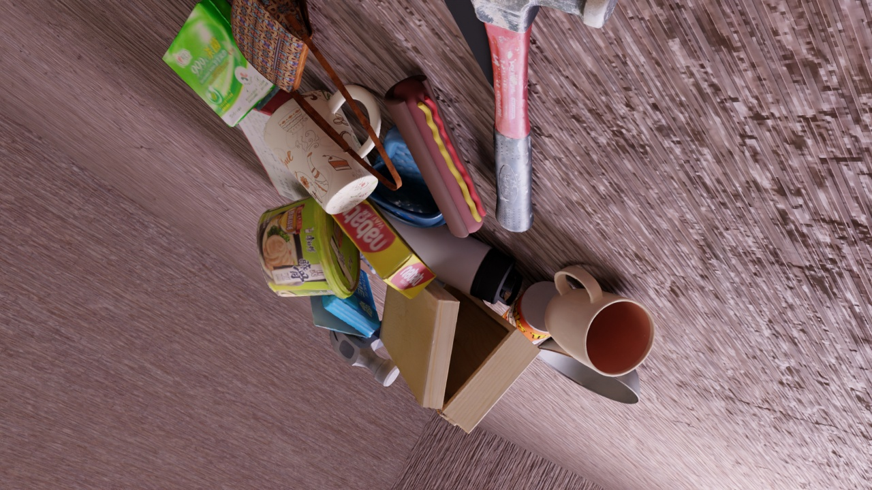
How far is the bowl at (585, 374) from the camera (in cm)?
84.2
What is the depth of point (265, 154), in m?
0.757
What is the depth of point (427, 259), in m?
0.749
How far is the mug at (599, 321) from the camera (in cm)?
67.5
